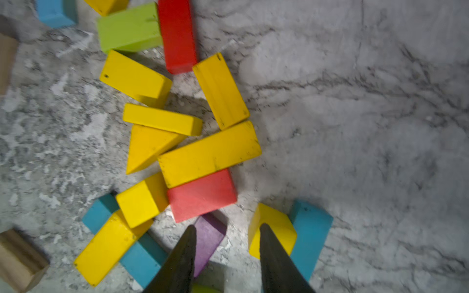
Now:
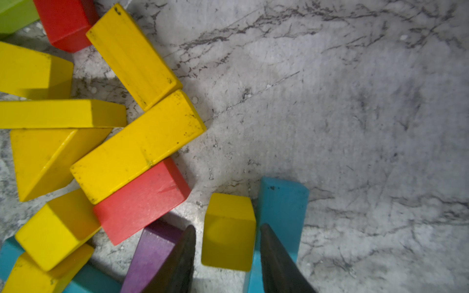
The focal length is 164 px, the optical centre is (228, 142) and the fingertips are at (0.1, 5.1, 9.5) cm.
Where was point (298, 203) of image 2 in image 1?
[322, 226]
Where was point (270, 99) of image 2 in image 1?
[314, 140]
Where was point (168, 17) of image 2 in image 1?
[248, 65]
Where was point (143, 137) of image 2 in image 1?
[216, 148]
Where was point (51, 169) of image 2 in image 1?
[152, 156]
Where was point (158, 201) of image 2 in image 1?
[216, 198]
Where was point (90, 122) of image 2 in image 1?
[189, 132]
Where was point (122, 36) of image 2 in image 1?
[218, 75]
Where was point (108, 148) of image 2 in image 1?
[189, 150]
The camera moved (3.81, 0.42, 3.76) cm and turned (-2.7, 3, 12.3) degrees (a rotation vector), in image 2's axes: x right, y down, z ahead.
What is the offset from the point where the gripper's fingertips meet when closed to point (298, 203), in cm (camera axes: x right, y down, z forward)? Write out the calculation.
Same point in image 1: (322, 226)
Lens distortion: small
Corrected for the turn = (322, 226) rotated by (2.7, -3, -12.3) degrees = (323, 194)
Disparity in x = 323 - 298 = 25 px
Pixels from centre = 323 - 228 = 95 px
Depth = (focal length × move right - pixels from centre × move ahead) / disparity = (164 × 3.81 - 95 × 3.76) / 25 = (624.84 - 357.2) / 25 = 267.64 / 25 = 10.7 cm
Right of the camera ≈ 4.6 cm
Down from the camera ≈ 3.7 cm
From the fingertips = (right, down, depth) - fingertips = (4.6, 3.7, 10.7) - (0.1, 5.1, 9.5) = (4.5, -1.4, 1.2) cm
Between the fingers? no
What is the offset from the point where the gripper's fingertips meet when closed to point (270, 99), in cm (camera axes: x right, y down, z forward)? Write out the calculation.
Same point in image 1: (314, 140)
Lens distortion: small
Corrected for the turn = (314, 140) rotated by (2.7, -3, -12.3) degrees = (301, 115)
Disparity in x = 301 - 270 = 31 px
Pixels from centre = 301 - 228 = 73 px
Depth = (focal length × move right - pixels from centre × move ahead) / disparity = (164 × 3.81 - 73 × 3.76) / 31 = (624.84 - 274.48) / 31 = 350.36 / 31 = 11.3 cm
Right of the camera ≈ 2.9 cm
Down from the camera ≈ -2.8 cm
From the fingertips = (right, down, depth) - fingertips = (2.9, -2.8, 11.3) - (0.1, 5.1, 9.5) = (2.8, -7.9, 1.8) cm
Between the fingers? no
